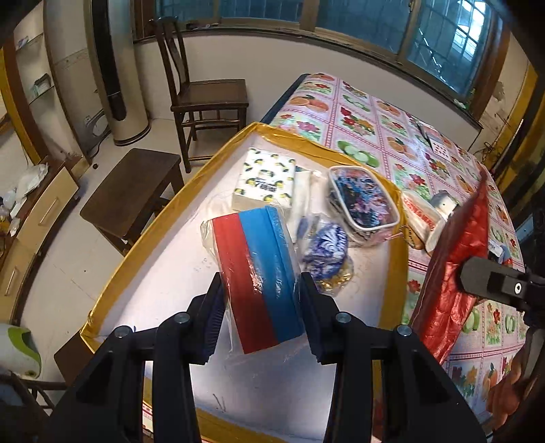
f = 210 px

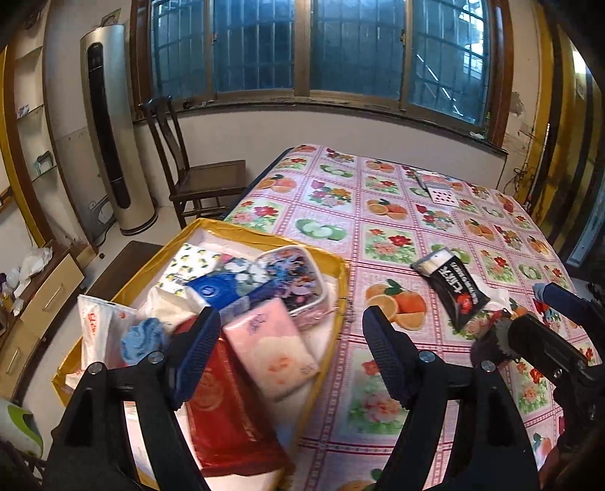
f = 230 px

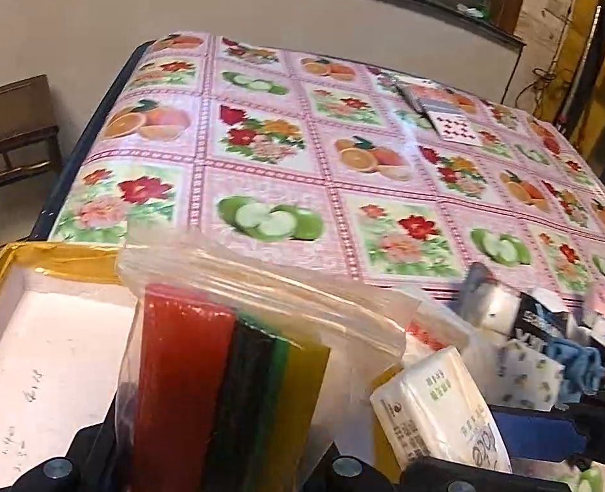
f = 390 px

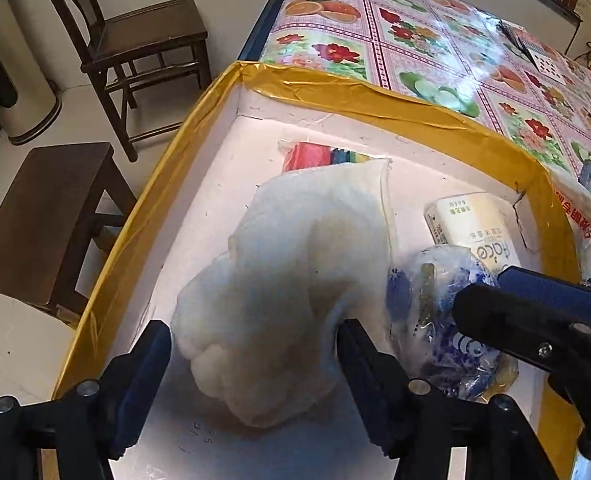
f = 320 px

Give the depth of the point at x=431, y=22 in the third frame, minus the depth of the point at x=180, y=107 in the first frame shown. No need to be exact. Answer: 30 cm
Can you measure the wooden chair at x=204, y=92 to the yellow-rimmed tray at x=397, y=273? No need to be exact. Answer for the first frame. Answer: Roughly 125 cm
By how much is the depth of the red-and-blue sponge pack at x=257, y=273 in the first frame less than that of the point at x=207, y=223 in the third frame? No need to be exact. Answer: 17 cm
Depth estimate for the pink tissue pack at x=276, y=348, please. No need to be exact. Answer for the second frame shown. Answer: Roughly 18 cm
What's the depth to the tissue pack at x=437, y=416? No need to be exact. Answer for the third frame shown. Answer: Roughly 11 cm
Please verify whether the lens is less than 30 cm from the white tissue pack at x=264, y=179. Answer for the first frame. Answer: Yes
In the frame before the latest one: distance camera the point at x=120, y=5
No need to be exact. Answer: Roughly 99 cm
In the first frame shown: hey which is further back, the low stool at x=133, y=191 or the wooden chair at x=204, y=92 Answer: The wooden chair
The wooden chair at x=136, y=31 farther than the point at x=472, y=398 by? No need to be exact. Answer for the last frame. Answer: Roughly 68 cm
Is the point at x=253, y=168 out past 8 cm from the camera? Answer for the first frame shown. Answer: Yes
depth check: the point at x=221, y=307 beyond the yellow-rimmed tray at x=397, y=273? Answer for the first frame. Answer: No
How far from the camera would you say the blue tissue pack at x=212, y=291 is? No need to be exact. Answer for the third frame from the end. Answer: Roughly 20 cm
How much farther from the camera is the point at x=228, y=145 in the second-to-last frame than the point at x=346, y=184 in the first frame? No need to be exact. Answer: 14 cm
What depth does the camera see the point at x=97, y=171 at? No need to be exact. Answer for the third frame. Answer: Roughly 29 cm
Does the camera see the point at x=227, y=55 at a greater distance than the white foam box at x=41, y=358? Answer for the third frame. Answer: Yes
